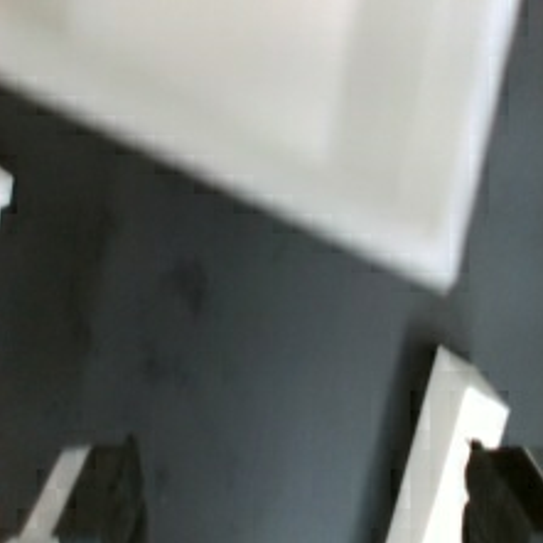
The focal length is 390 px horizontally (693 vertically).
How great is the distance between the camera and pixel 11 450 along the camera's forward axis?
0.202 metres

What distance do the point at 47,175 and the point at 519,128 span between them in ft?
0.735

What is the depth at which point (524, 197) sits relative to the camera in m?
0.189

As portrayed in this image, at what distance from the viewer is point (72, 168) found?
0.184m

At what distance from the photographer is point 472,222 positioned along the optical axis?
19.0 cm

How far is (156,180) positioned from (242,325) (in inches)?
2.25

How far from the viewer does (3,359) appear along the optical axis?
19.5 cm

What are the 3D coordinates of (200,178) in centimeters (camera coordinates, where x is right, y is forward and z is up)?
(-3.4, 18.5, 2.5)

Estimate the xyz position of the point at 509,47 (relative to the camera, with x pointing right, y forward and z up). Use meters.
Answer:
(0.111, 0.180, 0.059)

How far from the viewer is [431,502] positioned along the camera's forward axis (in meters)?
0.178

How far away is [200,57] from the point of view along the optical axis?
18.4cm

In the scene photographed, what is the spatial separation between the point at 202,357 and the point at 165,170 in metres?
0.055

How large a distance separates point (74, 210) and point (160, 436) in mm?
76

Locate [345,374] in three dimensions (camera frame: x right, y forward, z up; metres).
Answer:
(0.038, 0.200, -0.030)

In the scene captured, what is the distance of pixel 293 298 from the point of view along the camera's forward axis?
0.637 ft

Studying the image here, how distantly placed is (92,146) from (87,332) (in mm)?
52

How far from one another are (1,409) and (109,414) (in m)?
0.054

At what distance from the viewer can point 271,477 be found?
0.207 metres
